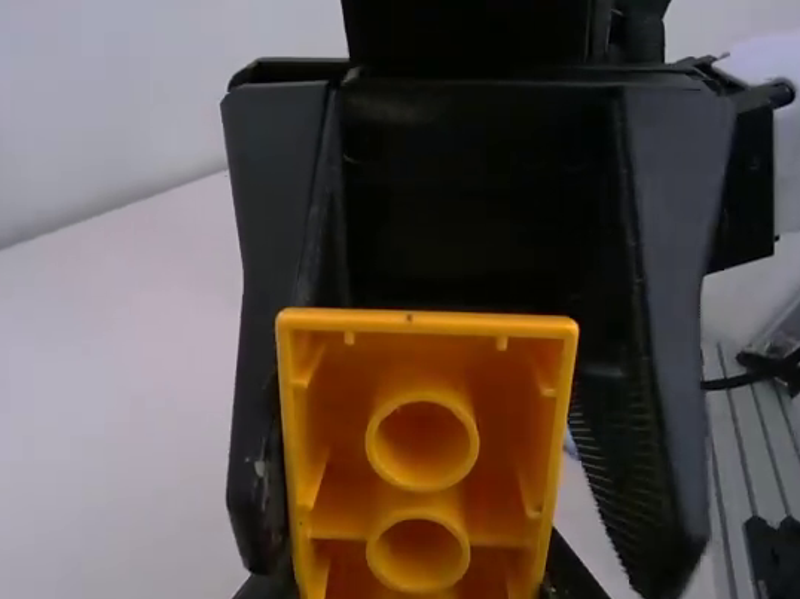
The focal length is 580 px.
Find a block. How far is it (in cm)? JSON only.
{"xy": [421, 388], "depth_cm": 6.7}
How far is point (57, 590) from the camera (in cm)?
30.5
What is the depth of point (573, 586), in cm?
7.0
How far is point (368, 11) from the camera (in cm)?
12.5
